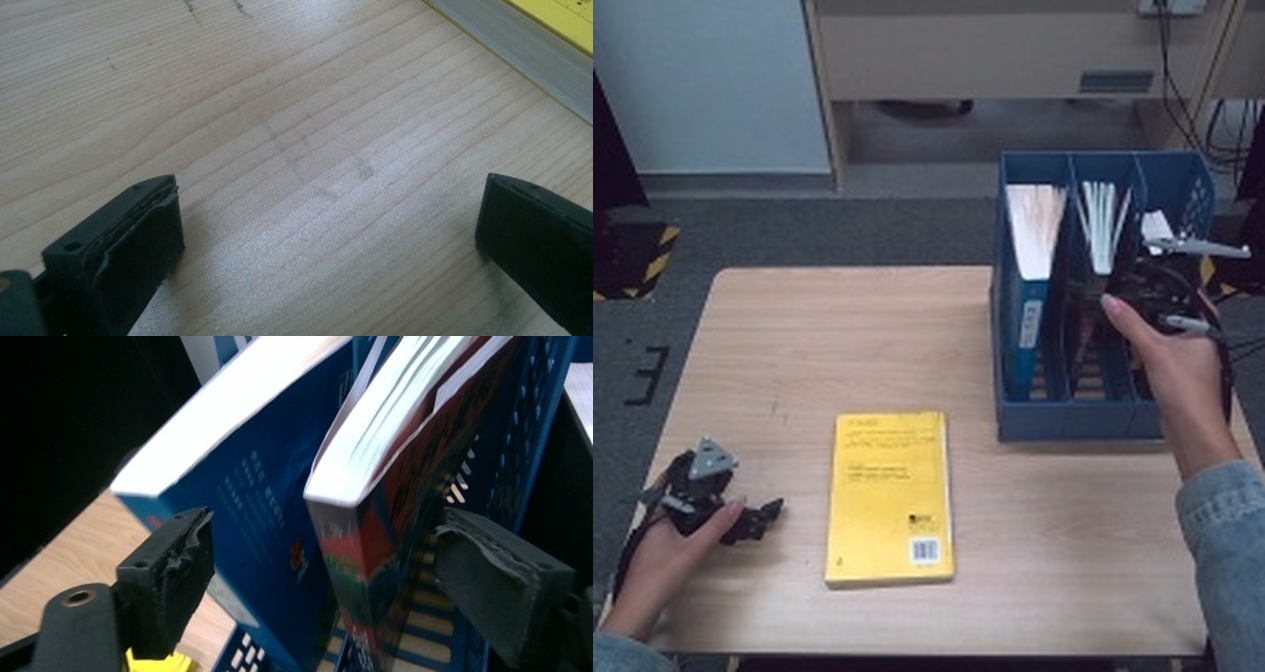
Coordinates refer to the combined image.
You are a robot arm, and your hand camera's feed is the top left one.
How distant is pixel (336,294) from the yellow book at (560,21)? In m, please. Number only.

0.128

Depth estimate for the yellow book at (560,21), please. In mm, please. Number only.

112

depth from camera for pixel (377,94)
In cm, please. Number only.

12.5

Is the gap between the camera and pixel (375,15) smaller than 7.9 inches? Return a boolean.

True

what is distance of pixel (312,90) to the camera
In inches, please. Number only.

4.9

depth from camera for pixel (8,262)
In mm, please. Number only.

99

